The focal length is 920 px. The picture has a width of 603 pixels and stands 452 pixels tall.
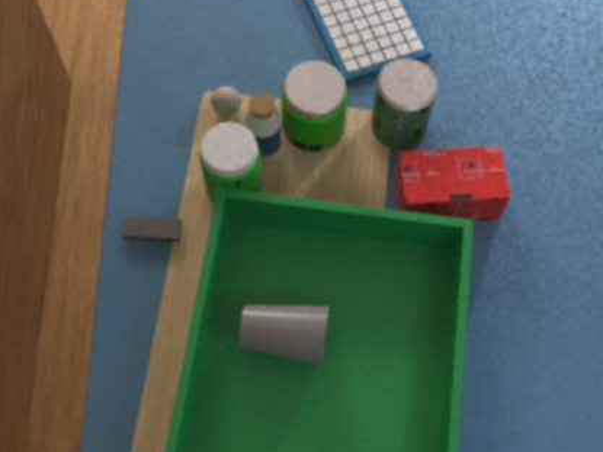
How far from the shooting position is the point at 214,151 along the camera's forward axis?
105.9cm

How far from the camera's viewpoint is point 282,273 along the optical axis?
1.114 metres

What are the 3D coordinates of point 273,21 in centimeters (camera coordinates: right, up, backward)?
(-3.8, 28.1, -126.1)

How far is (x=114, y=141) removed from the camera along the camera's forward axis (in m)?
1.187

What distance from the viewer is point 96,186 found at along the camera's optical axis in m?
2.093

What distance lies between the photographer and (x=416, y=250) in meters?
1.126

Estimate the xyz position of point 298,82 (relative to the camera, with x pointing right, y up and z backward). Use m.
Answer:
(-0.004, 0.173, -1.105)

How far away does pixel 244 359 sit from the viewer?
42.30 inches

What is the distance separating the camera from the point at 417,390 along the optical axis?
1.060 m

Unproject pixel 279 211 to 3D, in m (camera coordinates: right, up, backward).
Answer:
(-0.025, 0.017, -1.092)

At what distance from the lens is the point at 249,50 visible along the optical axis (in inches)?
48.90

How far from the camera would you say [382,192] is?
1.160m
